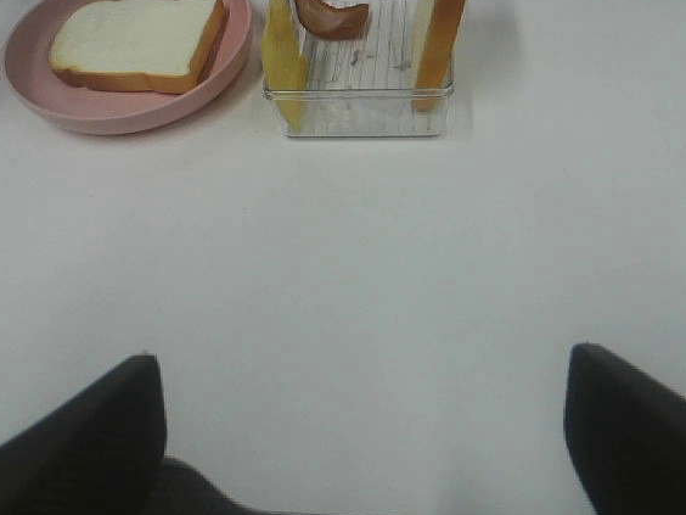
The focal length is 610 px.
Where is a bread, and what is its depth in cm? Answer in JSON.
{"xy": [130, 43], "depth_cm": 49.0}
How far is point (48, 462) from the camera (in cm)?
8.0
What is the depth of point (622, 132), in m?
0.432
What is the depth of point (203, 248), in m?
0.403
